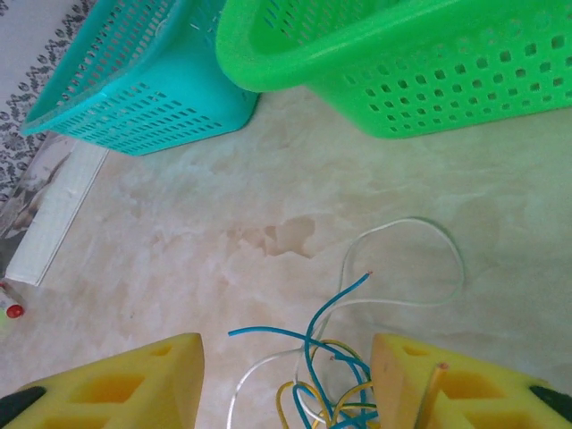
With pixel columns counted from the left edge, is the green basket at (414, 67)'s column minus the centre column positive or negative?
positive

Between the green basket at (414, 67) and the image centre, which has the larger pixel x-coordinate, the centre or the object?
the object

